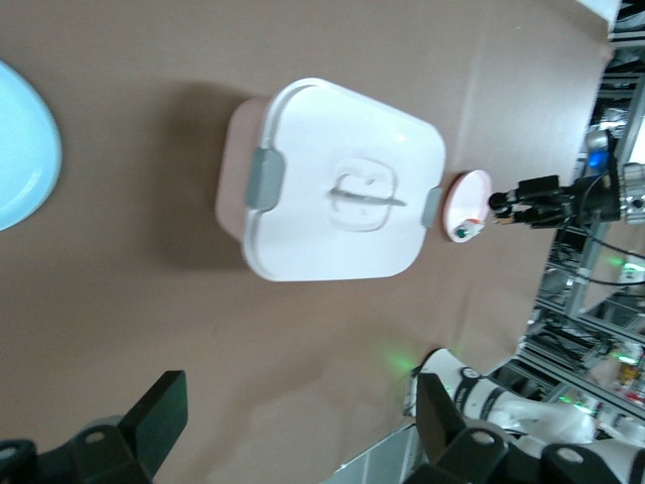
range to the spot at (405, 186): 573 mm
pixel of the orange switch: can't see any orange switch
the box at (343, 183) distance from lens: 492 mm
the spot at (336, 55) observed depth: 608 mm
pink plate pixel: (466, 205)
